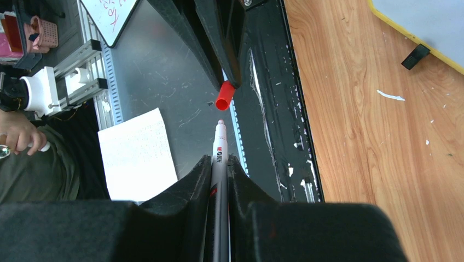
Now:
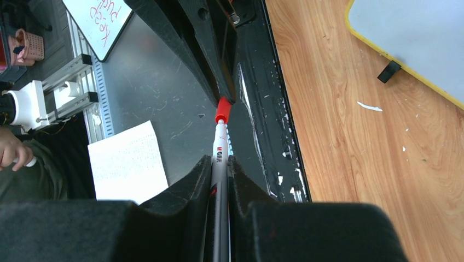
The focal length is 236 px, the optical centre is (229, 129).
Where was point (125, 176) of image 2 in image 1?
[134, 163]
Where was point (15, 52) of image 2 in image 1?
[30, 39]
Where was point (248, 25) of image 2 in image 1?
[260, 8]
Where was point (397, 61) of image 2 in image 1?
[426, 45]
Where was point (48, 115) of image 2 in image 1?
[60, 101]
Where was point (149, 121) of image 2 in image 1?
[157, 109]
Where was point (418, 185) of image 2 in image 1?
[441, 181]
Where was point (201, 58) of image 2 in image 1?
[207, 39]
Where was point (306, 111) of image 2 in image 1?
[320, 99]
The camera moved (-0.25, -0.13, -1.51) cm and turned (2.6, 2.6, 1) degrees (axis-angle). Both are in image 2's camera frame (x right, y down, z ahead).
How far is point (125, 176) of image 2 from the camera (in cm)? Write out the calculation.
Match in image 1: (134, 163)
Lens distortion: small
Corrected for the turn = (134, 163) rotated by (-2.6, -2.6, -1) degrees = (121, 177)
Parallax in x = 121 - 125 = -4 px, too small to triangulate
Depth ≈ 60.3 cm
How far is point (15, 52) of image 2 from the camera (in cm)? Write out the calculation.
Match in image 1: (30, 39)
Lens distortion: small
Corrected for the turn = (30, 39) rotated by (-2.6, -2.6, -1) degrees = (13, 51)
Parallax in x = 13 - 15 = -2 px, too small to triangulate
Depth ≈ 258.1 cm
